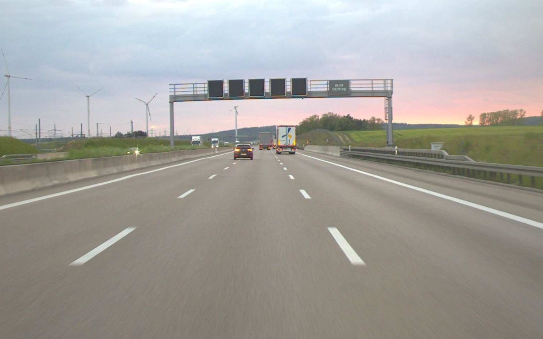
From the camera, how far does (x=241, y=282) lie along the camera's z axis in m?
13.0

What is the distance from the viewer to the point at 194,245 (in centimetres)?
1746

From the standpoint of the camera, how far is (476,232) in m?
20.4

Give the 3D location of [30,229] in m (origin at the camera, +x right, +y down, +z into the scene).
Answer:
(-4.03, 1.00, 20.13)

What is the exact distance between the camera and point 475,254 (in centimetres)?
1635

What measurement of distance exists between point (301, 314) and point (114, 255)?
573cm

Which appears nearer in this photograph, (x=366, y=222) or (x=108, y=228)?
(x=108, y=228)

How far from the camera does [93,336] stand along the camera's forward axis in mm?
9418

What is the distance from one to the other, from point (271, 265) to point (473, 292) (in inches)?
129

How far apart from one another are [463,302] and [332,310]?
4.61 ft

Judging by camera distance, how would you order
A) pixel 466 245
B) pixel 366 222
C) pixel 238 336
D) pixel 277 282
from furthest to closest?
pixel 366 222 → pixel 466 245 → pixel 277 282 → pixel 238 336

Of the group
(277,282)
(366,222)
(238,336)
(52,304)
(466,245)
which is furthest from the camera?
(366,222)

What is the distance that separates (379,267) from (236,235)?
4920mm

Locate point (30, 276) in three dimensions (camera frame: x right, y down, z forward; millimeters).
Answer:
(-2685, 1183, 13430)

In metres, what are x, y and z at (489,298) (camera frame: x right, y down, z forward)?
(2.15, 1.26, 11.88)

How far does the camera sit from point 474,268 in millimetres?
14609

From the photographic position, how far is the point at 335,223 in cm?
2216

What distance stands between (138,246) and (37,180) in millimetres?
19865

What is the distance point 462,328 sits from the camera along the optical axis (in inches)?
390

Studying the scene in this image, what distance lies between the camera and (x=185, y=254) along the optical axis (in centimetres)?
1612

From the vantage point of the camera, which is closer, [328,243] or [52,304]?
[52,304]

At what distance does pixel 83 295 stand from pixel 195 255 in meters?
4.31
